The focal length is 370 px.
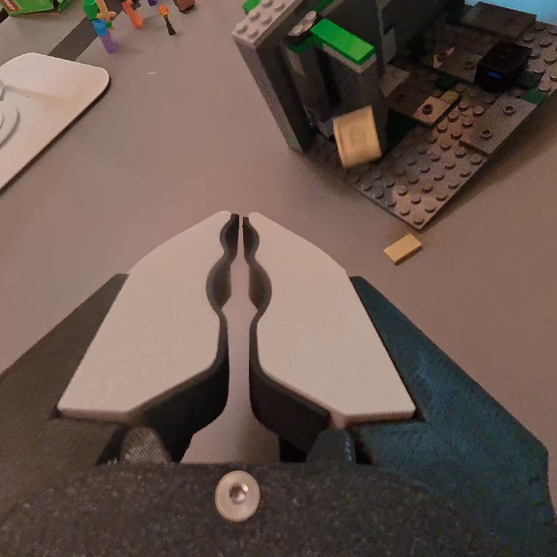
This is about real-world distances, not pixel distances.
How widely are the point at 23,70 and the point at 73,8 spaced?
0.408 ft

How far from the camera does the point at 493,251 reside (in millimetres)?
177

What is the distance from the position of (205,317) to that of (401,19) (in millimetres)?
200

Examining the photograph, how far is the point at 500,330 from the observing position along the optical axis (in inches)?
6.40

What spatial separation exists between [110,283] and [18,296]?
0.555 feet

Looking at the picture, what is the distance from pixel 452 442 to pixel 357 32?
17.4 cm

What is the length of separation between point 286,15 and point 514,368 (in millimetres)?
170

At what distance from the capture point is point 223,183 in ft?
0.731

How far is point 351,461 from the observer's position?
2.42 inches

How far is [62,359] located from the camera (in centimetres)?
7.0

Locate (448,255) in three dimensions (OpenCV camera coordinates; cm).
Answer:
(7.7, -1.2, 18.0)

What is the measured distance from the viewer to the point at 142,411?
0.208 feet

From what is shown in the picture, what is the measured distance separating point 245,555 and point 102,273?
0.192m

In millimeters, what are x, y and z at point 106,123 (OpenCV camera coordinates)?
(-140, -125, 271)

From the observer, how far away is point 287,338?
0.261ft

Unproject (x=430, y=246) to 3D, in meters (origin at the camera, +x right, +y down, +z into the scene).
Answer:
(0.071, -0.017, 0.183)

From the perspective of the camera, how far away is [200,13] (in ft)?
1.056

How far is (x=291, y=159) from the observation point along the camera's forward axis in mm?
222
